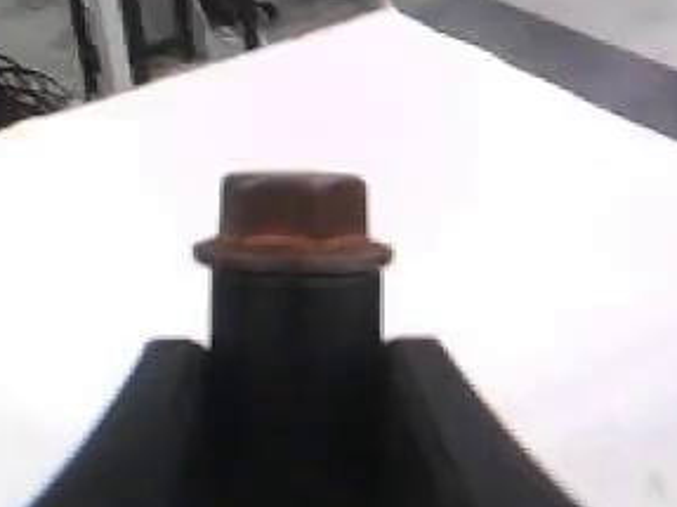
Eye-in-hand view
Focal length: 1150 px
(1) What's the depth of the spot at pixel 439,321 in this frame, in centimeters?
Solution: 52.9 centimetres
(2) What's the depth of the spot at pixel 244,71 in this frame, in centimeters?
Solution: 78.6 centimetres
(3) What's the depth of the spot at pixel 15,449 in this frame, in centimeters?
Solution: 48.6 centimetres
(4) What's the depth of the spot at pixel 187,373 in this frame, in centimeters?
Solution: 10.9 centimetres
